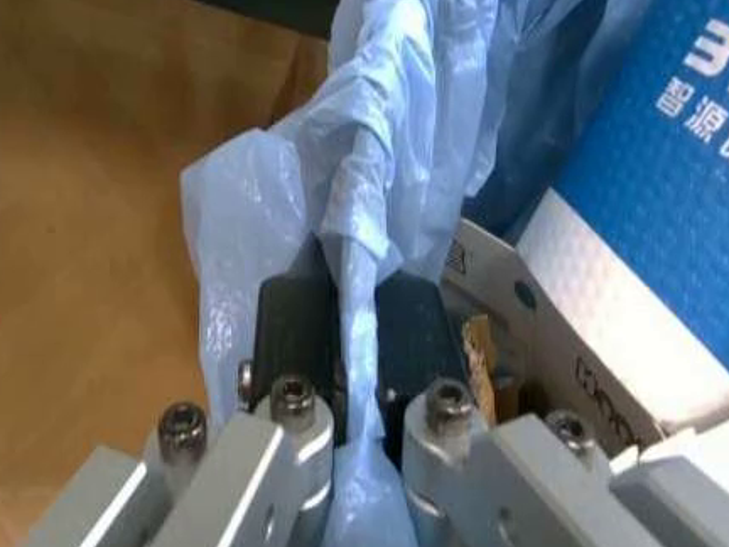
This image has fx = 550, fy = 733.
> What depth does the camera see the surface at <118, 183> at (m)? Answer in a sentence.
Relative to the camera, the surface at <118, 183> sits at a depth of 0.992 m.
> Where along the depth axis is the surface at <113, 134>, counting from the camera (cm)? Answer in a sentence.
The z-distance from the camera to the surface at <113, 134> is 102.8 cm.
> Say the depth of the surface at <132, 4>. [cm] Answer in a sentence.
From where the picture was taken, the surface at <132, 4> is about 118.0 cm away.
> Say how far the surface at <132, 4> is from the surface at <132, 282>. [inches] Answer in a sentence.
The vector from the surface at <132, 4> to the surface at <132, 282> has a length of 21.5 in.
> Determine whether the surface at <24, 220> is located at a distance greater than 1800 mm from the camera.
No.
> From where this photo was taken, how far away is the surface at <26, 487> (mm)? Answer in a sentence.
In this image, the depth of the surface at <26, 487> is roughly 731 mm.
